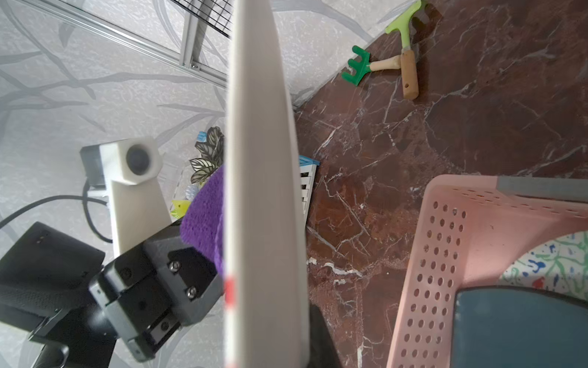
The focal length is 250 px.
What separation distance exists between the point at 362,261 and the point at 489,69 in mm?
324

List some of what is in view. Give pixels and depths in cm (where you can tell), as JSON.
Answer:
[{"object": "green toy rake", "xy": [359, 65], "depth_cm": 55.9}, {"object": "plate", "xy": [264, 179]}]

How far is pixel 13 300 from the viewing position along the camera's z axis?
19.8 centimetres

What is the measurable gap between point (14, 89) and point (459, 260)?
978mm

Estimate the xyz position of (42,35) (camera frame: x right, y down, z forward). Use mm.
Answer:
(-659, -364, 632)

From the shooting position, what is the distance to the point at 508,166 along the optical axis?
0.282 m

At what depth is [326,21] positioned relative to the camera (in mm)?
576

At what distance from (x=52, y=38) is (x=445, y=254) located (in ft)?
3.236

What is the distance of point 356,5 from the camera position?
1.730 ft

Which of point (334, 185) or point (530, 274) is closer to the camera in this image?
point (530, 274)

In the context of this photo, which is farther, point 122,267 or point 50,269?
point 50,269

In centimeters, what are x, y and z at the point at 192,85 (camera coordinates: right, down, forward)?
(-33.0, -29.6, 79.3)

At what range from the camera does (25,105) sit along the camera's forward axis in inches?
23.81

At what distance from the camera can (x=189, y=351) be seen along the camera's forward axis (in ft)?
2.320

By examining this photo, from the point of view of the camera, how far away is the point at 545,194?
187 mm

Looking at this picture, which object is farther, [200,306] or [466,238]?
[466,238]

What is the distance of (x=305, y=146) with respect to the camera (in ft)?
2.453

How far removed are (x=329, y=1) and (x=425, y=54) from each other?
0.809 feet
